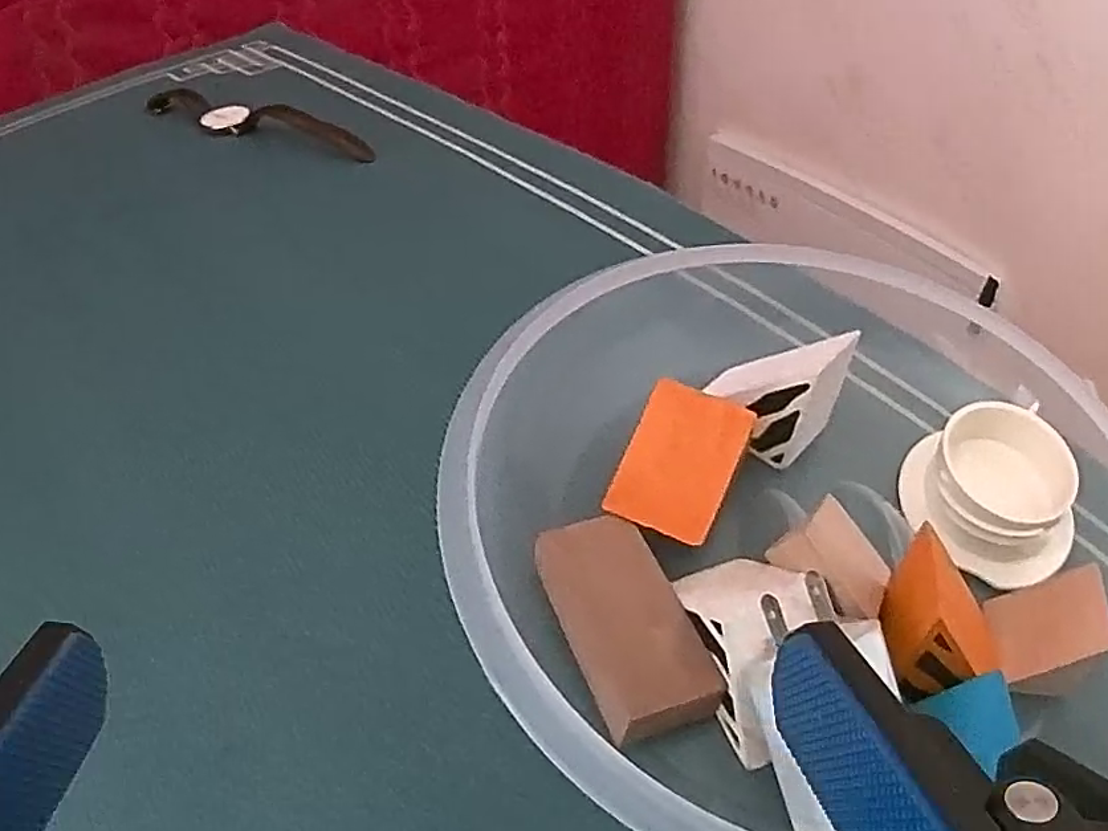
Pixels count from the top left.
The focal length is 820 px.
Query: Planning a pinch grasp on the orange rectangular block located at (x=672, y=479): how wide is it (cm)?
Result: Approximately 2.9 centimeters.
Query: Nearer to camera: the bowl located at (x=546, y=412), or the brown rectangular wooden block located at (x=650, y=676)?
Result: The nearer one is the brown rectangular wooden block.
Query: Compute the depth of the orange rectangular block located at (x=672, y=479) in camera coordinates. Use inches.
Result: It's about 8.3 inches away.
